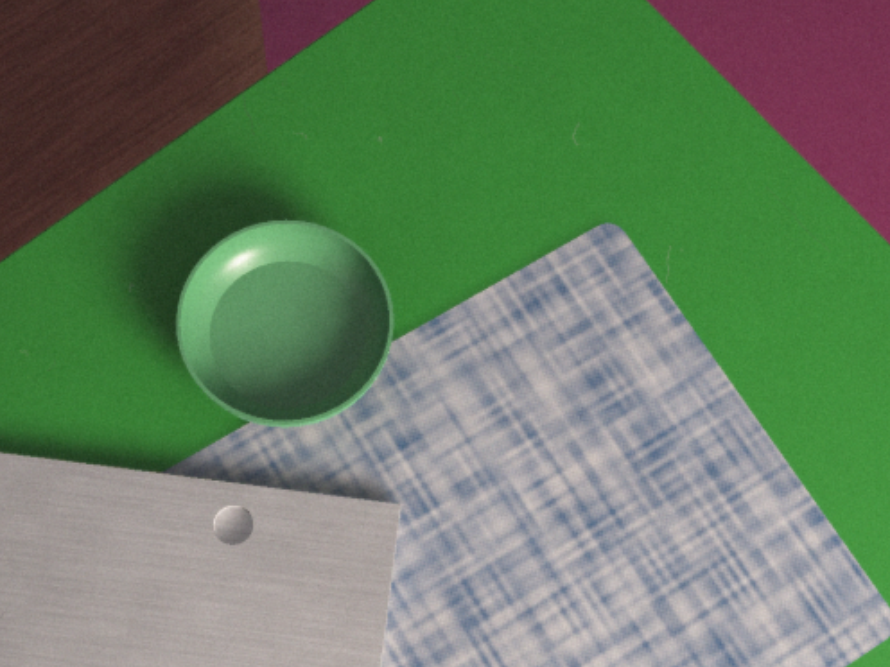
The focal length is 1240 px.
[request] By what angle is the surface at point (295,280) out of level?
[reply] ~0°
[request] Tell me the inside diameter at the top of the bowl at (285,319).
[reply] ~4 inches
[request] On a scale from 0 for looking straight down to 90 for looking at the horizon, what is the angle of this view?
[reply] ~20°
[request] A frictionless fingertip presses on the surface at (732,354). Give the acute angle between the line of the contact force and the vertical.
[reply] ~0°
